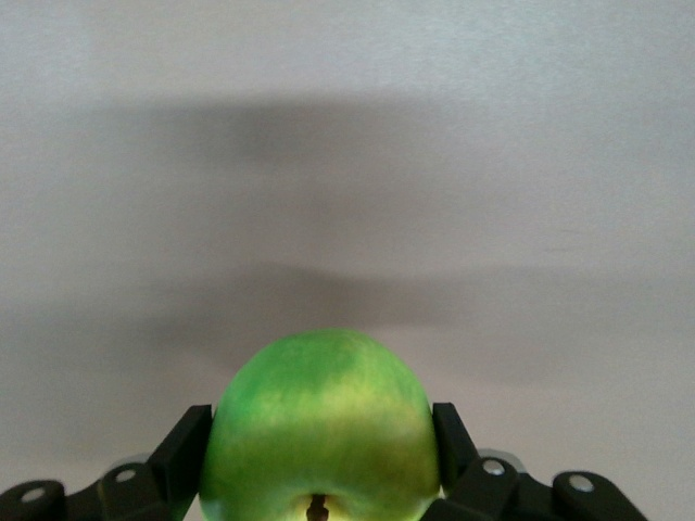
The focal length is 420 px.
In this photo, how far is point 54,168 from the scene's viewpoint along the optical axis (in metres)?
0.233

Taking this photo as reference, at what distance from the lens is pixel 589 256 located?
23.2 centimetres

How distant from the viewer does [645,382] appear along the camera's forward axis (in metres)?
0.262

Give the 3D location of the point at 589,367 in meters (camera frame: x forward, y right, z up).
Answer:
(0.260, 0.149, -0.066)

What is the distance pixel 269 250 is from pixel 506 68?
0.508ft

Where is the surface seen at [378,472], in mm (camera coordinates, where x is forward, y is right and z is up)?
(118, 8, -59)

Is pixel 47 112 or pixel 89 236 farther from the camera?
pixel 89 236

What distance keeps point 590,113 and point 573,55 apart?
0.028 m

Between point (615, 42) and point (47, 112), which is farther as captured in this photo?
point (47, 112)

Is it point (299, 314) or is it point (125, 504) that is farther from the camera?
point (299, 314)

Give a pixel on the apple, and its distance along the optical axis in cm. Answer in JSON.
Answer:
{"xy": [320, 402], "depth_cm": 12.1}

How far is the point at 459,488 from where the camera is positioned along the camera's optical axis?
0.322ft

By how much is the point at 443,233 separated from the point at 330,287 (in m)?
0.072

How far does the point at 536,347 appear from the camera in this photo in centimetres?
25.7

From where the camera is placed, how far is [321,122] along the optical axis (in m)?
0.214

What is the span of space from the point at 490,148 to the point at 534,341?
122 mm

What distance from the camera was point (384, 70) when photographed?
203 millimetres

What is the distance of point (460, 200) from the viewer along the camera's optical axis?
0.225 meters
